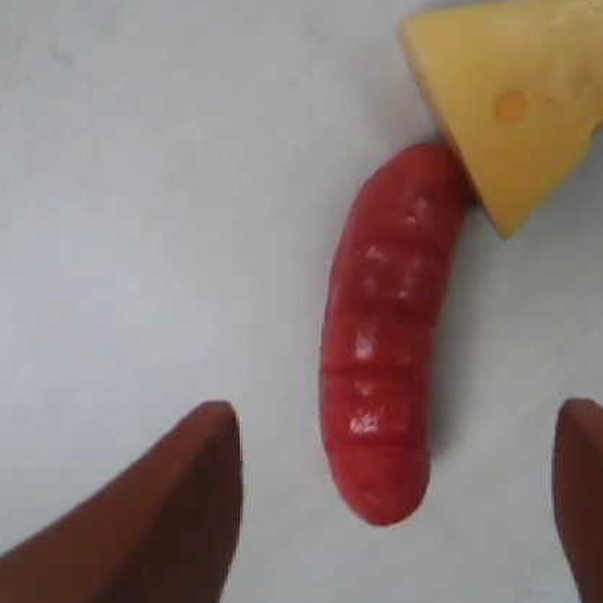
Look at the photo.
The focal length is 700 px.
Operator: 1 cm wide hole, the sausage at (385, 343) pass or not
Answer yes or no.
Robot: No.
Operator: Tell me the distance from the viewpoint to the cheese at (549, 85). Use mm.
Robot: 147 mm.
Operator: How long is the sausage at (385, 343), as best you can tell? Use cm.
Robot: 9.2 cm.
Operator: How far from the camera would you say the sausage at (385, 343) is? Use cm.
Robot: 16.1 cm.
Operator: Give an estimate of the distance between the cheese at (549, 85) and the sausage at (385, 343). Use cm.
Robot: 6.6 cm.
